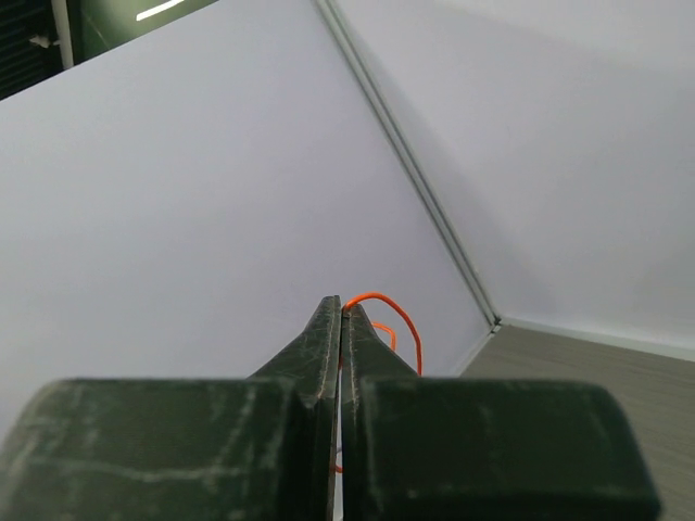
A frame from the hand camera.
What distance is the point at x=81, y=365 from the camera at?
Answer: 26.7 inches
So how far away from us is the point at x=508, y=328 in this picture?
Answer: 41.2 inches
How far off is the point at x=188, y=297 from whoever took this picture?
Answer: 29.7 inches
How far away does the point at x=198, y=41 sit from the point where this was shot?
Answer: 29.7 inches
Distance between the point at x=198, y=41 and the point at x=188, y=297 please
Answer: 18.1 inches
